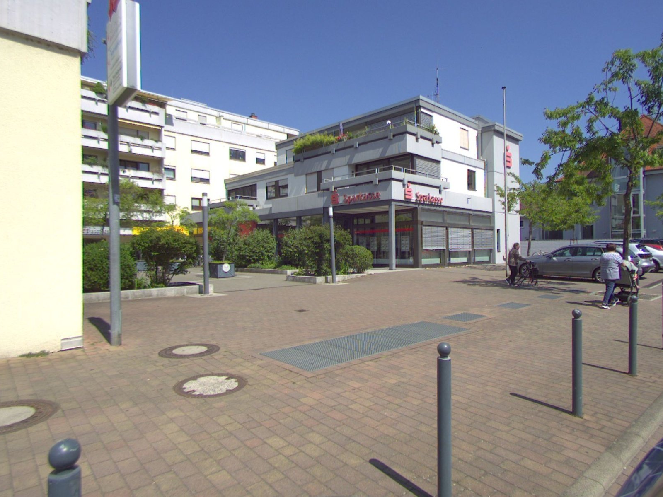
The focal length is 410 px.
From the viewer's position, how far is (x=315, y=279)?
16.5 metres

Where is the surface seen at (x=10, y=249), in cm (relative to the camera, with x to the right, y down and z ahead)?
(-397, 0, 513)

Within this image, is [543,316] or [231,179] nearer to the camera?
[543,316]

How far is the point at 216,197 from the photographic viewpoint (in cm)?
4151

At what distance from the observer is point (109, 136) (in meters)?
5.73

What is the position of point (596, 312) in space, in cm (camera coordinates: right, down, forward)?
(565, 132, 871)

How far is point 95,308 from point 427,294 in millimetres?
8456

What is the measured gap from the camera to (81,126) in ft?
18.4

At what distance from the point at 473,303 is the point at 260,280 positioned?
10476 millimetres

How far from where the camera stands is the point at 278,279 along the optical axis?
18765 millimetres

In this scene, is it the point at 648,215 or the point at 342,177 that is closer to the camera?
the point at 342,177

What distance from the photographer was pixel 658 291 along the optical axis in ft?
41.2

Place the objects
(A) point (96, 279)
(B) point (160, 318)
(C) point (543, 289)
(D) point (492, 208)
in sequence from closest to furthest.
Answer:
(B) point (160, 318), (A) point (96, 279), (C) point (543, 289), (D) point (492, 208)

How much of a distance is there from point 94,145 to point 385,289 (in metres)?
29.8

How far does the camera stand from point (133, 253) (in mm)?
12613

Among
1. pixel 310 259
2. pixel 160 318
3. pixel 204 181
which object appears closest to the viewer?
pixel 160 318

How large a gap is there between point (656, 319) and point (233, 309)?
8.71 metres

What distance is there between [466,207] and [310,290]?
1609cm

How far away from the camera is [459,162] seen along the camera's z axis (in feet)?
85.8

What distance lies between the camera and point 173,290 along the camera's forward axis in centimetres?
1245

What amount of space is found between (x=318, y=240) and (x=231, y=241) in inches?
443

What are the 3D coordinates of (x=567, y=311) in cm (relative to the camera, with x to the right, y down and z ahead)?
(517, 133, 896)

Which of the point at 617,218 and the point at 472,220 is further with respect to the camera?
the point at 617,218
